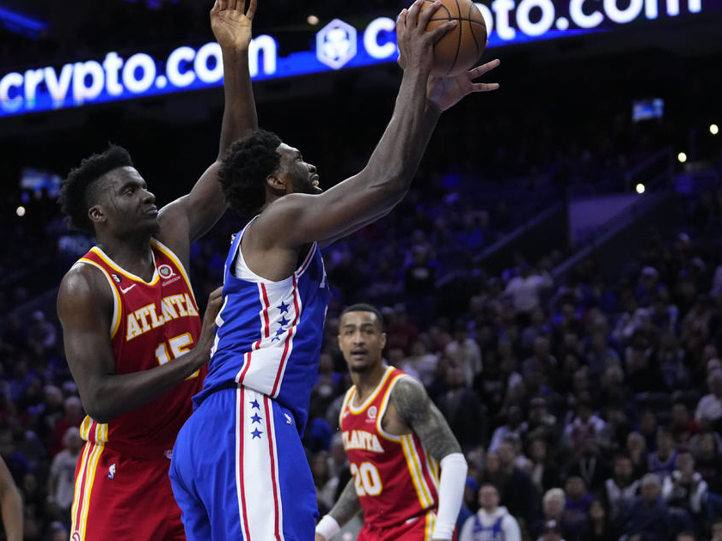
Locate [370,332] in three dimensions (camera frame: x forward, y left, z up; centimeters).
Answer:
(610, -5, -32)

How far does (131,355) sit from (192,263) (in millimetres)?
14324

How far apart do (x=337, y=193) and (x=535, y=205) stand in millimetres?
15545

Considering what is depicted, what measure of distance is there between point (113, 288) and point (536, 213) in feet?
49.0

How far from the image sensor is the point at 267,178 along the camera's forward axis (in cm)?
383

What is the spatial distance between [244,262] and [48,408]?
1029 cm

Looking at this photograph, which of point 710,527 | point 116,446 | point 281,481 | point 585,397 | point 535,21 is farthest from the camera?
point 535,21

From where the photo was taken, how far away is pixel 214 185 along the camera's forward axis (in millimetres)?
4668

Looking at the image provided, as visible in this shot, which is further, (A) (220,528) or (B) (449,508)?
(B) (449,508)

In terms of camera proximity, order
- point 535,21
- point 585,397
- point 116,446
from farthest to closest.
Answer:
point 535,21 → point 585,397 → point 116,446

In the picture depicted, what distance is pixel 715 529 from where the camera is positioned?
8.45 metres

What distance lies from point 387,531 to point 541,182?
46.0 ft

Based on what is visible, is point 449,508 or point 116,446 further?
point 449,508

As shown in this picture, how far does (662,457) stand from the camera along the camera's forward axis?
9579mm

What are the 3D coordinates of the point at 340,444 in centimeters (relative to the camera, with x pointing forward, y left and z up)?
(954, 16, -140)

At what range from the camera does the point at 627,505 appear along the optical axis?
9177 mm

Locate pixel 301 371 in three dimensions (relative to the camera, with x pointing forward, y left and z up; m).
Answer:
(3.73, 0.19, -0.32)

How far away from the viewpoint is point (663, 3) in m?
15.9

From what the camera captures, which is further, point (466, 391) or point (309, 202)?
point (466, 391)

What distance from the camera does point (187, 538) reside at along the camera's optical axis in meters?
3.72

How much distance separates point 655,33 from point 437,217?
449 cm

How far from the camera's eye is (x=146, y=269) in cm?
429

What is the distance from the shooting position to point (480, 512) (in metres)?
8.81
